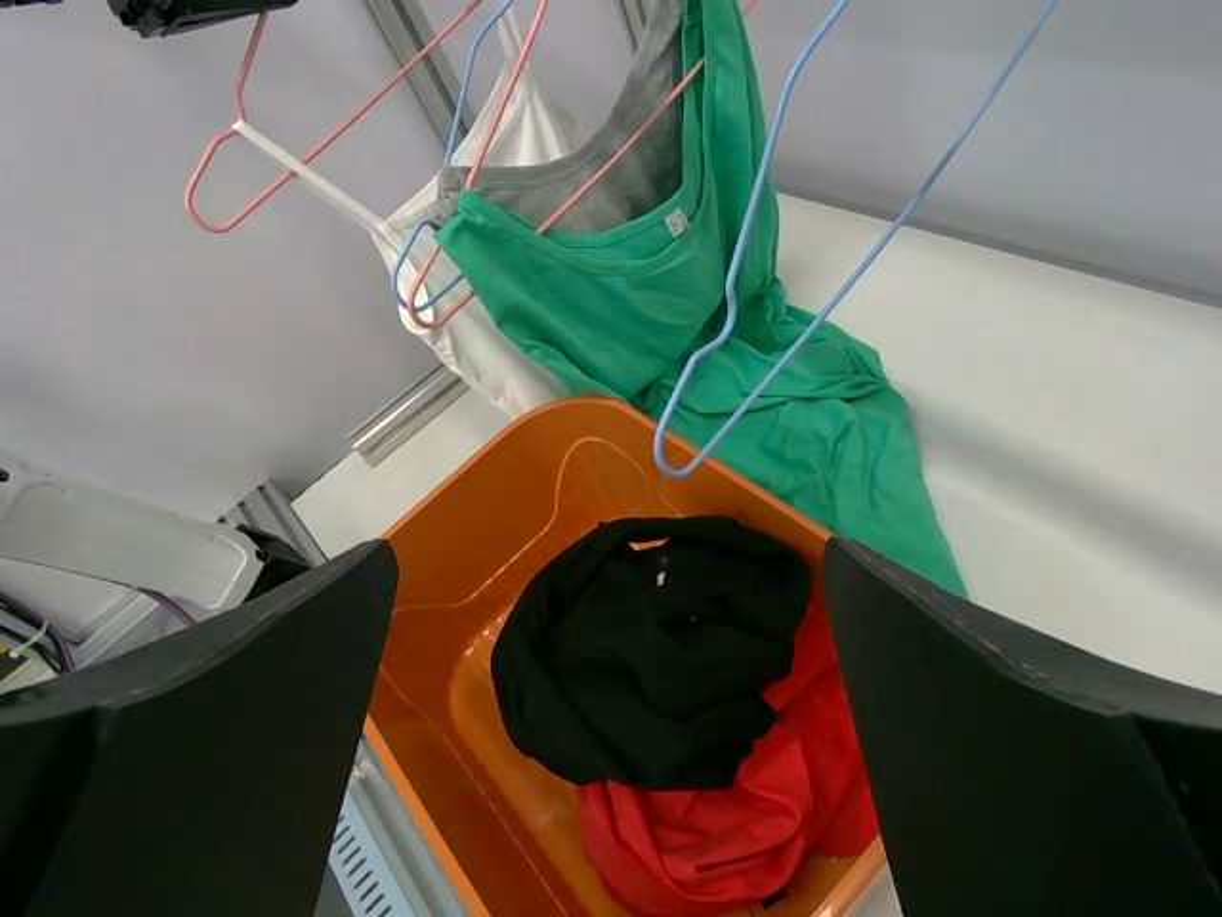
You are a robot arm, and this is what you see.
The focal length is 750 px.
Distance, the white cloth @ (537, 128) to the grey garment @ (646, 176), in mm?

~94 millimeters

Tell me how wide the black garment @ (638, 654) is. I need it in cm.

~15.8 centimeters

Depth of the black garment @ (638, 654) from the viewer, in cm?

~38.4 centimeters

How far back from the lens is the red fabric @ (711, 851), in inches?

~16.0 inches

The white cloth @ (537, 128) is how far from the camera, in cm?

~53.4 centimeters

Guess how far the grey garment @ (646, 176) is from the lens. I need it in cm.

~57.9 centimeters

